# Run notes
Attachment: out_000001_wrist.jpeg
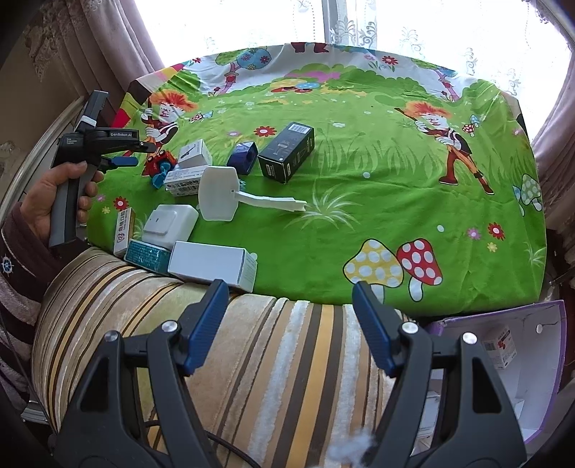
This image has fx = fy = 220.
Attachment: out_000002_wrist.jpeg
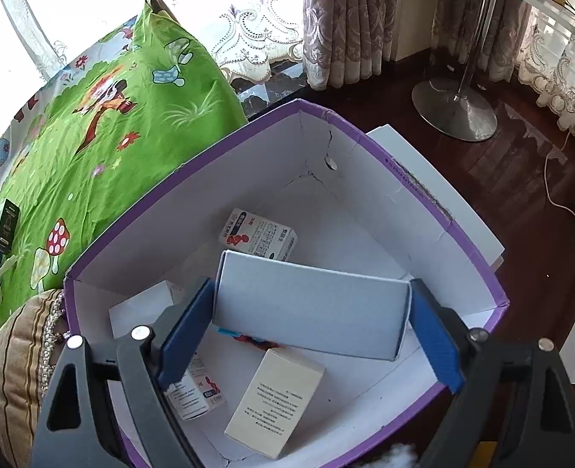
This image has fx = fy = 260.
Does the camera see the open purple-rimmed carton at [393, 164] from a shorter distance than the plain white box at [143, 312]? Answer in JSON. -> {"value": true}
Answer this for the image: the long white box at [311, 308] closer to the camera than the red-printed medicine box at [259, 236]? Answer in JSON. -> {"value": true}
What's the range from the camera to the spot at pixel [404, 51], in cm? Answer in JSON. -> {"value_cm": 94.8}
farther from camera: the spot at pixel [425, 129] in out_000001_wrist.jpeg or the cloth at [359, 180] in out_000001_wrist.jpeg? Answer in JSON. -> {"value": "spot at pixel [425, 129] in out_000001_wrist.jpeg"}
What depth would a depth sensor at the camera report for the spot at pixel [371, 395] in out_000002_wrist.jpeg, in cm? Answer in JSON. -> {"value_cm": 20.3}
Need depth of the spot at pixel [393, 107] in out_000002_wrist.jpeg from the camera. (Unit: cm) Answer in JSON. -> {"value_cm": 96.9}
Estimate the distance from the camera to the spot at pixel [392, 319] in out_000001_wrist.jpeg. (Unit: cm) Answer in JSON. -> {"value_cm": 7.9}
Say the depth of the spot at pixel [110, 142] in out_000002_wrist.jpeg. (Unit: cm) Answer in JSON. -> {"value_cm": 26.7}
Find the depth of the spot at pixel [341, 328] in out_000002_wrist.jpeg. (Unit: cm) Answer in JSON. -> {"value_cm": 10.2}
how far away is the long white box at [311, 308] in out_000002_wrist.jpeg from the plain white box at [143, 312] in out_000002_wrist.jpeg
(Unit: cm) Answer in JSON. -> {"value_cm": 18.9}
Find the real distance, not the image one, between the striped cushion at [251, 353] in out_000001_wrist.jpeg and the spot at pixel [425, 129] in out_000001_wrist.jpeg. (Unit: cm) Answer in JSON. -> {"value_cm": 43.2}
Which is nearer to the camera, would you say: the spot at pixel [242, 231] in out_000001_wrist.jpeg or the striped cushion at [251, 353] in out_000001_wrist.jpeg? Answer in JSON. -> {"value": "striped cushion at [251, 353] in out_000001_wrist.jpeg"}
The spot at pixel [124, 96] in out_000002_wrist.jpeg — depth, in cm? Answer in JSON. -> {"value_cm": 31.2}
